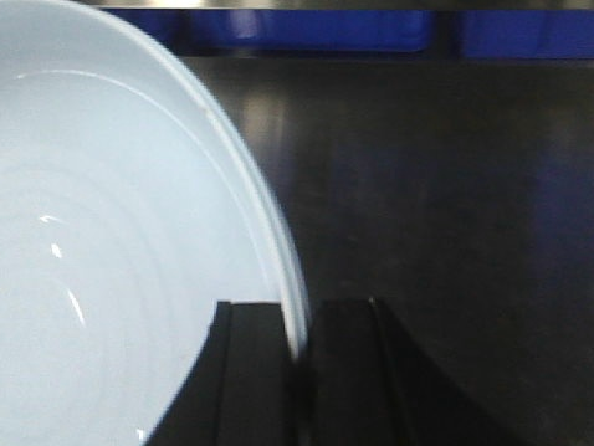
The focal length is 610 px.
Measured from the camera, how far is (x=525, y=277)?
0.345 metres

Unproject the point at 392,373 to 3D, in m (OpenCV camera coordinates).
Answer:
(0.013, 0.021, 0.089)

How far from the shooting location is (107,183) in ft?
0.490

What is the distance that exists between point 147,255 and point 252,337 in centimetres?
5.6

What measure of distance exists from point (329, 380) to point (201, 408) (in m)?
0.018

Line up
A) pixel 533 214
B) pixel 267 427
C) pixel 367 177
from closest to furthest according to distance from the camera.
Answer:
pixel 267 427, pixel 533 214, pixel 367 177

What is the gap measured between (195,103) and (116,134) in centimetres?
2.9

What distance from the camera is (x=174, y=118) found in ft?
0.461

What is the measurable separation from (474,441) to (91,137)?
0.114 metres

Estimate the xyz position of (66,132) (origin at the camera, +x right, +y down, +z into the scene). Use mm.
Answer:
(-57, -23, 153)

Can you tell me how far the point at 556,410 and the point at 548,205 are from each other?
0.122 metres

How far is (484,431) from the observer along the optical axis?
0.251ft

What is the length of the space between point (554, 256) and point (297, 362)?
0.292 meters

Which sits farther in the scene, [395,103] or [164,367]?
[395,103]

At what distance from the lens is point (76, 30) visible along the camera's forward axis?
5.44 inches

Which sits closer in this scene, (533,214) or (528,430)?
(528,430)

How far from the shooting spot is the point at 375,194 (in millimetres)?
392

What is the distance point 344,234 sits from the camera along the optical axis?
14.91 inches

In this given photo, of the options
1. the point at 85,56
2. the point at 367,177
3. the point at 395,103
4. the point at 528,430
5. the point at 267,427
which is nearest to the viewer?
the point at 267,427

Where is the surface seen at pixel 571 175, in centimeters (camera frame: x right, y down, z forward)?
(16.8, -2.9, 37.9)

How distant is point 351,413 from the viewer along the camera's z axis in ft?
0.273

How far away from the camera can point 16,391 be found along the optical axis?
6.27 inches

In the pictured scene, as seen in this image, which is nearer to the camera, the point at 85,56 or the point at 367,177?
the point at 85,56
